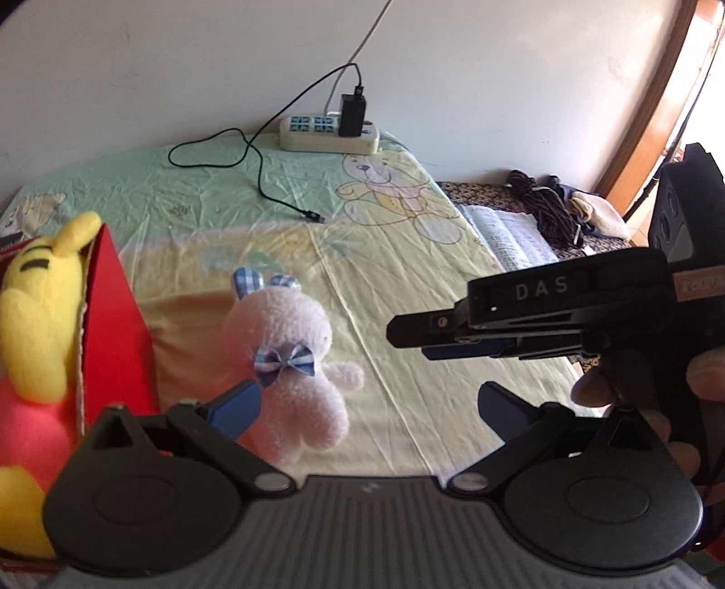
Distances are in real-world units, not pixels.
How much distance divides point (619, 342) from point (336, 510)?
13.4 centimetres

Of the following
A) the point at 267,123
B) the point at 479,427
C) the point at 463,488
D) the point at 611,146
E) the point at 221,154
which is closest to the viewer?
the point at 463,488

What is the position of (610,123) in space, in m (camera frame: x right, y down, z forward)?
(0.794, -0.595, 0.799)

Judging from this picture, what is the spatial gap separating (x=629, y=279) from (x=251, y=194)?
423mm

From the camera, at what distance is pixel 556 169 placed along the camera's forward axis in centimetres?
89.8

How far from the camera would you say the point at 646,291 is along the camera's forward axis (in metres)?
0.087

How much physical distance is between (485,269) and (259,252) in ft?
0.879

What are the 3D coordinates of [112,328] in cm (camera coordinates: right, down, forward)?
(-14.9, 1.5, 15.0)

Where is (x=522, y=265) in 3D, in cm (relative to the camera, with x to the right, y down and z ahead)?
(29.1, -7.0, 61.1)

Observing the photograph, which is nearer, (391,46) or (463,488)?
(463,488)

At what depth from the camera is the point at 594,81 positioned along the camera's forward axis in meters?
0.652

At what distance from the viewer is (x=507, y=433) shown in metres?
0.106

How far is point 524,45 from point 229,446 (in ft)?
2.811

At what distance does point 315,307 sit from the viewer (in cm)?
23.6

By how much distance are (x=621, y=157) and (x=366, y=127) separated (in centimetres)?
102.1

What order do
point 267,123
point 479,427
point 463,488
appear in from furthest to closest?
point 267,123
point 479,427
point 463,488

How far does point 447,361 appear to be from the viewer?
30.3 cm

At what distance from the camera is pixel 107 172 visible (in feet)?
1.277

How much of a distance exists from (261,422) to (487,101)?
0.774 meters

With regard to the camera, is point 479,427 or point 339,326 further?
point 339,326

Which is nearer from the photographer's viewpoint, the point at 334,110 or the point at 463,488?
the point at 463,488

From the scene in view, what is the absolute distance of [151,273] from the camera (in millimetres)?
295

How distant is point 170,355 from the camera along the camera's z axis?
0.805ft
